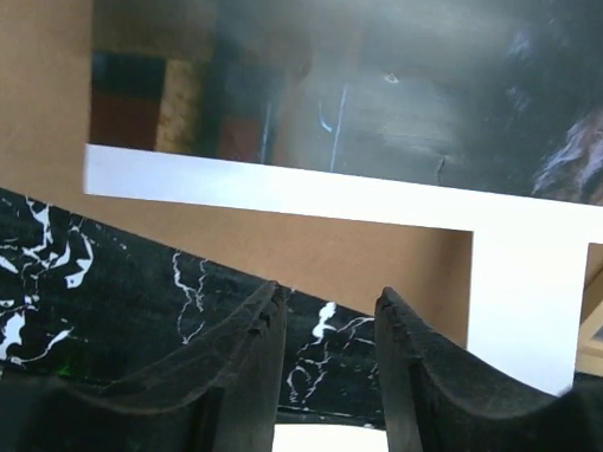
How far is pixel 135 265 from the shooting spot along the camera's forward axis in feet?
0.897

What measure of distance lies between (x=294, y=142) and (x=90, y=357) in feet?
0.669

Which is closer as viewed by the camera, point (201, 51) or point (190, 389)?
point (190, 389)

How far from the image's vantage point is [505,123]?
7.62 inches

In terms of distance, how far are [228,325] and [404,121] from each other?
0.112m

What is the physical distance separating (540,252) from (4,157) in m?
0.241

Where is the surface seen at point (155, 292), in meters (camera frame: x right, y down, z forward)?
(-0.079, 0.037, 0.285)

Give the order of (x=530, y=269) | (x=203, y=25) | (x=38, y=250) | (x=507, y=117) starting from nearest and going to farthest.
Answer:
(x=203, y=25)
(x=507, y=117)
(x=530, y=269)
(x=38, y=250)

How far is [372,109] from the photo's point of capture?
185mm

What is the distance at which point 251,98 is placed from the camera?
0.178 m

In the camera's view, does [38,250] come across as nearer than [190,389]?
No

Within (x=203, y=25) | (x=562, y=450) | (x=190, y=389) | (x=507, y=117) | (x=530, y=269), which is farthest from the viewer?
(x=530, y=269)

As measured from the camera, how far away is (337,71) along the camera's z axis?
18.0cm

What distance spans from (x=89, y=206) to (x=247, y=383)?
0.184m

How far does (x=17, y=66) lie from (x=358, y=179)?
0.145 meters

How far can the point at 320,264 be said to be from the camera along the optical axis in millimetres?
280

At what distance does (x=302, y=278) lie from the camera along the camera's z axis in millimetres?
285

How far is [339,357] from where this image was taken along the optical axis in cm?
32.5

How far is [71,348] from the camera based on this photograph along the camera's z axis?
302 mm

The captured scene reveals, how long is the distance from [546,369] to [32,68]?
0.878ft

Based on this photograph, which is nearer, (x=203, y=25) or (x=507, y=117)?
(x=203, y=25)

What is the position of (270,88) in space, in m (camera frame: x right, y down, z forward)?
(-0.010, -0.048, 0.179)

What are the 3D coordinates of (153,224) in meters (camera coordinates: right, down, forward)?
(-0.072, -0.001, 0.259)
